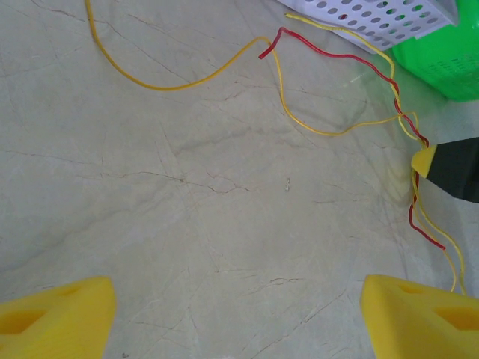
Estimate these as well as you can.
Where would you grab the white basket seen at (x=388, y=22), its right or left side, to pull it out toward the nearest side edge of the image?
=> right
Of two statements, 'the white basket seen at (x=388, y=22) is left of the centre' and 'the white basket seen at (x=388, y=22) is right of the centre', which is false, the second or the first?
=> the first
